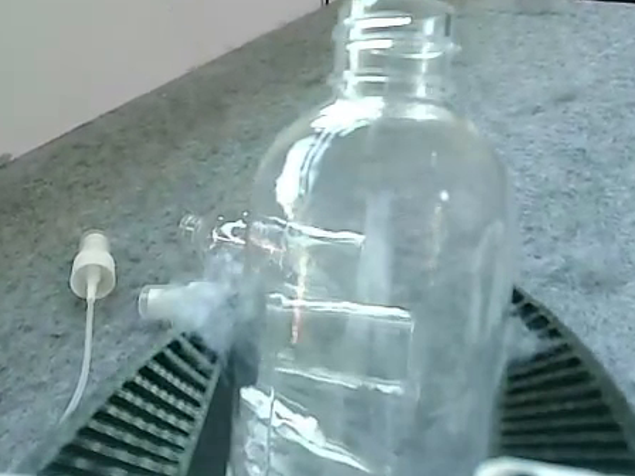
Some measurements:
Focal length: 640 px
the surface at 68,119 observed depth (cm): 50.3
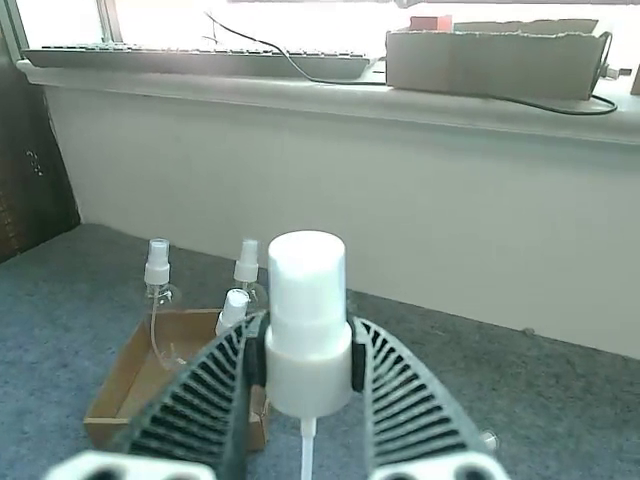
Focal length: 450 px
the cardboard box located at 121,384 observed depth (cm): 44.1
